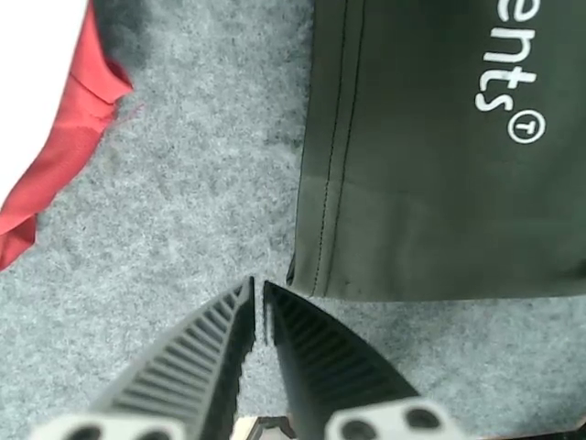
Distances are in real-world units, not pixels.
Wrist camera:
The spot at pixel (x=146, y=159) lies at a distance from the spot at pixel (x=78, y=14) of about 2.2 in.
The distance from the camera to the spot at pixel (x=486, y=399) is 9.5 in.
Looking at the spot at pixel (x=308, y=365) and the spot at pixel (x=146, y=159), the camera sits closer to the spot at pixel (x=308, y=365).
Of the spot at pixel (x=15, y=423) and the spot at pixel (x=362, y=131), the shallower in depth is the spot at pixel (x=362, y=131).
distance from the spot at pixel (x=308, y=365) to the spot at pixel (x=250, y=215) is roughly 3.4 in
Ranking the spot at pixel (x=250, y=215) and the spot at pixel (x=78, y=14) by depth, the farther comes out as the spot at pixel (x=250, y=215).
